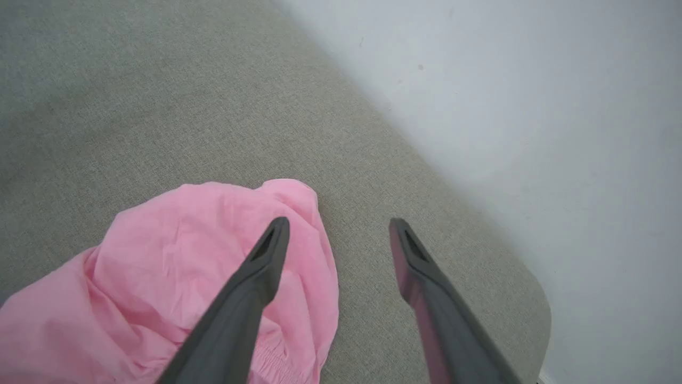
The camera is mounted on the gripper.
Estimate depth: pixel (246, 307). (in millimetres) Return JSON. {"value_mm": 73}
From where this photo was taken, how far away is pixel (138, 301)? (in millimetres) Return JSON. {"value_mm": 192}
Which has the lower depth value, pixel (54, 141) or pixel (404, 128)? Return JSON. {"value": "pixel (54, 141)"}
what is distance of pixel (347, 60) to the camera
(in millimetres) Return JSON. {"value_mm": 539}
is pixel (139, 189) nearer to camera compared to pixel (148, 63)
Return JSON. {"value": true}
Can you measure pixel (54, 141) to pixel (347, 60)? (in millimetres) Return JSON. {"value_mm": 472}
